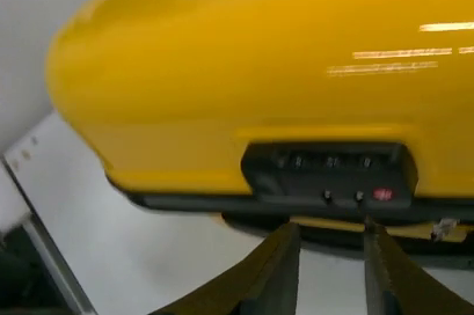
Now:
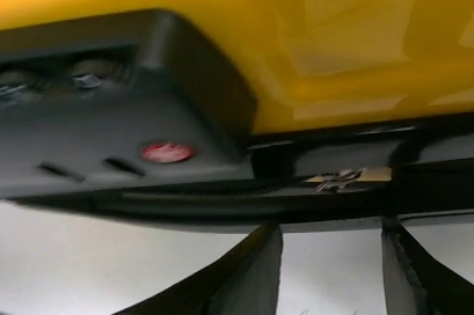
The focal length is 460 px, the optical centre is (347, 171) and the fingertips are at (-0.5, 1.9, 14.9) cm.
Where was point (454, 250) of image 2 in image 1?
out of view
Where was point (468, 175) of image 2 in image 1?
out of view
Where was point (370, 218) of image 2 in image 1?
[451, 258]
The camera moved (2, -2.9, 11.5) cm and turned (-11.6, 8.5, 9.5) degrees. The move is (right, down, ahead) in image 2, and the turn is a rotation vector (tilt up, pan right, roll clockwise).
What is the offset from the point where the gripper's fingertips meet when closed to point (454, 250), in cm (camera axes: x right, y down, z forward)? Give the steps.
Match in image 1: out of view, so can't triangulate
Depth by eye ≈ 22.3 cm
Right of the camera = (x − centre x) × depth ÷ focal length = (454 − 347) × 22.3 ÷ 460 = 5.2 cm
Down from the camera = (y − centre y) × depth ÷ focal length = (250 − 171) × 22.3 ÷ 460 = 3.8 cm
Offset = (right, down, depth) − fingertips = (5.2, 3.8, 22.3) − (-0.5, 1.9, 14.9) = (5.7, 1.9, 7.4) cm
Between the fingers? no
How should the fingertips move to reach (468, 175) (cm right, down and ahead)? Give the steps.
Match in image 1: out of view, so can't triangulate
Depth by eye ≈ 13.5 cm
Right of the camera = (x − centre x) × depth ÷ focal length = (468 − 347) × 13.5 ÷ 460 = 3.6 cm
Down from the camera = (y − centre y) × depth ÷ focal length = (175 − 171) × 13.5 ÷ 460 = 0.1 cm
Offset = (right, down, depth) − fingertips = (3.6, 0.1, 13.5) − (-0.5, 1.9, 14.9) = (4.1, -1.8, -1.4) cm
Between the fingers? no
